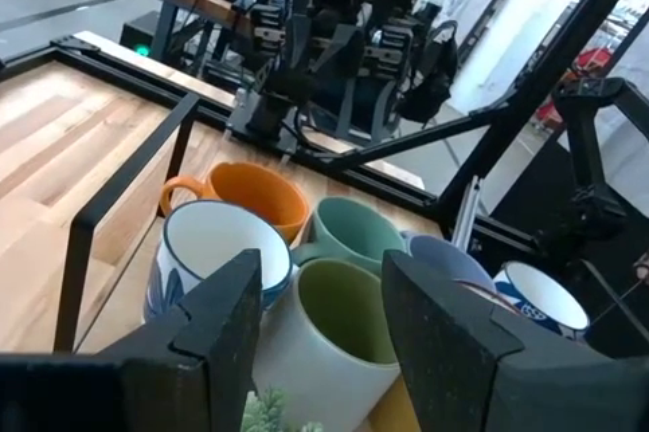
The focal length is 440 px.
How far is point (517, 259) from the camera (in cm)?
83.1
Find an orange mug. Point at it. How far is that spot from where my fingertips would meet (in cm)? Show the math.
Where the fingertips would meet: pixel (328, 270), depth ~ 11.0 cm
Orange mug: pixel (245, 184), depth ~ 39.2 cm
Forward = object depth - fingertip depth = 39.2 - 11.0 = 28.2 cm
Right of the fingertips ~ -4.8 cm
Down from the fingertips ~ -2.8 cm
Straight-line distance = sqrt(forward**2 + right**2 + down**2) = sqrt(28.2**2 + (-4.8)**2 + (-2.8)**2) = 28.7 cm
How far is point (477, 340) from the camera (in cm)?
6.4
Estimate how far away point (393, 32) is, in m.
0.469
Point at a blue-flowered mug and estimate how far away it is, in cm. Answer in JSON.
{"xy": [546, 303], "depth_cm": 38.4}
